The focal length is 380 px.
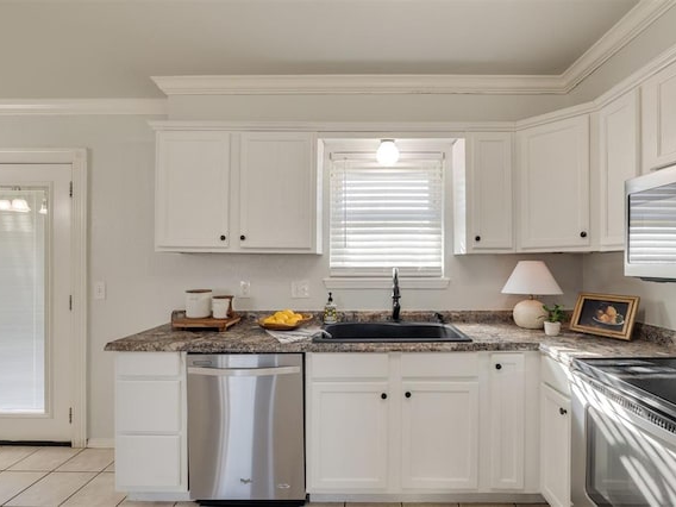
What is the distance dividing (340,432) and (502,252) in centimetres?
141

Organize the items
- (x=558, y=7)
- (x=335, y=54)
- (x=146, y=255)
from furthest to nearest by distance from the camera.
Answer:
(x=146, y=255), (x=335, y=54), (x=558, y=7)

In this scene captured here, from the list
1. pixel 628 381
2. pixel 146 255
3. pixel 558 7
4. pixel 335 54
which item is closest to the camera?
pixel 628 381

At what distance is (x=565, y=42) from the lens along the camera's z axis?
210 cm

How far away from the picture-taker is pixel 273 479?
6.29 ft

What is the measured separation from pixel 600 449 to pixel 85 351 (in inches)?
121

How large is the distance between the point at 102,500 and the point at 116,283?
133 cm

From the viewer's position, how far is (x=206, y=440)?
1923 millimetres

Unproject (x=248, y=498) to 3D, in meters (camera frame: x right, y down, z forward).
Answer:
(-0.45, 1.23, 1.92)

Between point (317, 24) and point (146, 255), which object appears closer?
point (317, 24)

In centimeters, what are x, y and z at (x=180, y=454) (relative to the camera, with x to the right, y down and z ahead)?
(-80, 102, 194)

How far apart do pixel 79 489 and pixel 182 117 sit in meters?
2.33

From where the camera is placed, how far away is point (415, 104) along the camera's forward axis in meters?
2.52

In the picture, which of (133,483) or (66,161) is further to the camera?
(66,161)

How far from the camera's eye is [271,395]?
6.23 ft

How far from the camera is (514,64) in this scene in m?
2.32

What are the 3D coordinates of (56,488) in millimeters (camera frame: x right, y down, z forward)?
(-1619, 1353, 2216)

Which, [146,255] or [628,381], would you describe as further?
[146,255]

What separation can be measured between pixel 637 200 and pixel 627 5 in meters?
1.01

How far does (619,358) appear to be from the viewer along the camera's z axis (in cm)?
156

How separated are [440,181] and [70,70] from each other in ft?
8.21

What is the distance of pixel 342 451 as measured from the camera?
6.29 ft

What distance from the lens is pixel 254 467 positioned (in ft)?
6.27
